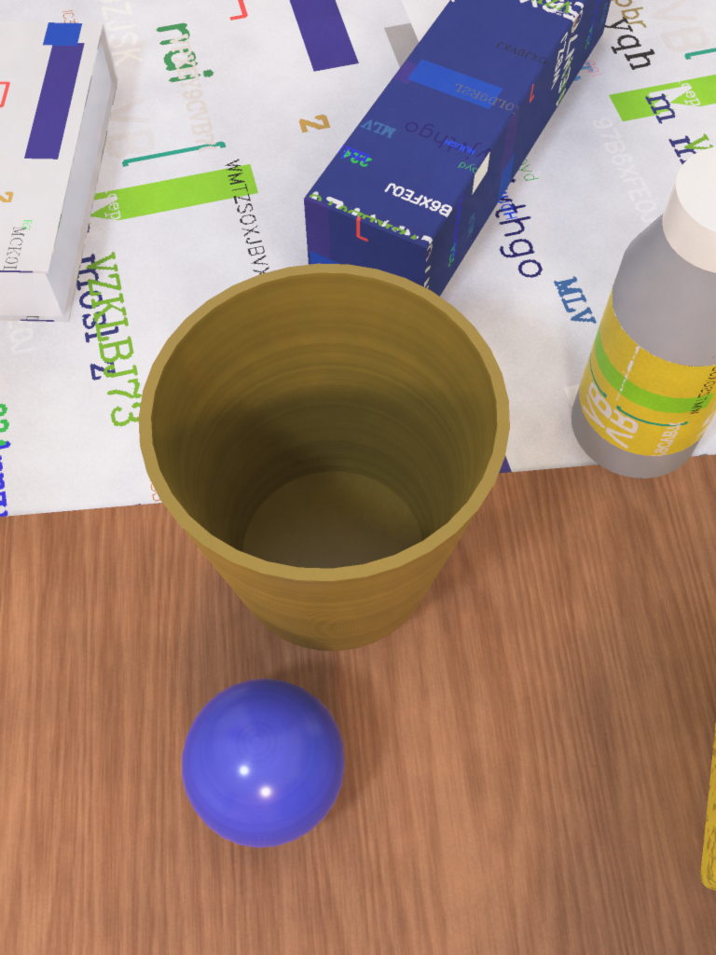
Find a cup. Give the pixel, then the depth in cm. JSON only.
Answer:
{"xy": [325, 444], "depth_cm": 32.3}

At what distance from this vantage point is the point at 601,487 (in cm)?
33.5

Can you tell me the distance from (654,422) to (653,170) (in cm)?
14.2

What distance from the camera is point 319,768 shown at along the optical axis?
25.9 cm

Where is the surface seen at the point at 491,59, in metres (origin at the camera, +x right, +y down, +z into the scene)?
(0.048, -0.149, 0.368)

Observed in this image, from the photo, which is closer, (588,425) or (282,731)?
(282,731)

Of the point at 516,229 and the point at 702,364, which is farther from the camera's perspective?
the point at 516,229

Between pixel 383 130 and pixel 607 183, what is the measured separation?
0.324ft

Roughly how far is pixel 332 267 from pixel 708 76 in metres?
0.244

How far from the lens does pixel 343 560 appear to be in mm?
319

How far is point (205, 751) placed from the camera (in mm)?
258

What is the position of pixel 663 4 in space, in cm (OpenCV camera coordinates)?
(13.2, -20.4, 44.7)

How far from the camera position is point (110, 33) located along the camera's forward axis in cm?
44.0

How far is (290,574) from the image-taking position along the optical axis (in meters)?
0.228

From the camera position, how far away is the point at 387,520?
0.326 meters

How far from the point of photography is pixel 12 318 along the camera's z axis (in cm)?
36.8

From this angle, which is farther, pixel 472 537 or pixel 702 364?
pixel 472 537

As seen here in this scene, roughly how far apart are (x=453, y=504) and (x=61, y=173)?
19.1 cm
